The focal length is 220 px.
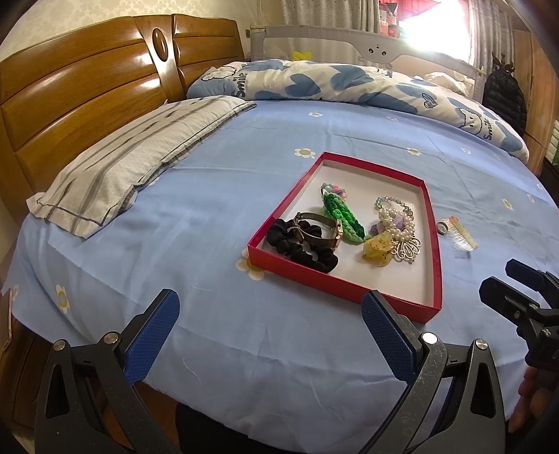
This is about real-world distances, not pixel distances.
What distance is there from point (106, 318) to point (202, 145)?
452 millimetres

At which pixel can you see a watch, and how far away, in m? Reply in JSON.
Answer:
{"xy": [317, 229], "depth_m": 0.257}

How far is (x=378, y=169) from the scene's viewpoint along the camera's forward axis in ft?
1.251

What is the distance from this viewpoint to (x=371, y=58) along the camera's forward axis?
1130 millimetres

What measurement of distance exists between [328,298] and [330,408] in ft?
0.353

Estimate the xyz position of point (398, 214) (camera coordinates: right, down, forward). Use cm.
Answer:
(17.0, -1.8, 27.9)

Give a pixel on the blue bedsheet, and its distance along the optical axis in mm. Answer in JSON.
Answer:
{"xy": [209, 244], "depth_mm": 260}

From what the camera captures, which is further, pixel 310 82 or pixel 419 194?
pixel 310 82

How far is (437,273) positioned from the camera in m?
0.194

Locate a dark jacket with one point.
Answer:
[503,95]

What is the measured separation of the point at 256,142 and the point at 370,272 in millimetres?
407

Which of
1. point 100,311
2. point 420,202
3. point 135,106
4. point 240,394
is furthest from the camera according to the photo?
point 135,106

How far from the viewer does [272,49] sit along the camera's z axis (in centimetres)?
130.2

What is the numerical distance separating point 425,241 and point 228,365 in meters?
0.287

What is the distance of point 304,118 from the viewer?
63.4cm

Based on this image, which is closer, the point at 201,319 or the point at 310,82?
the point at 201,319

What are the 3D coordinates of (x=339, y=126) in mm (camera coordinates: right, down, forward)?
(183, -302, 589)

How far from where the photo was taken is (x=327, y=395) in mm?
136

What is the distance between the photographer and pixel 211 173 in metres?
0.398

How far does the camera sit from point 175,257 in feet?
0.794
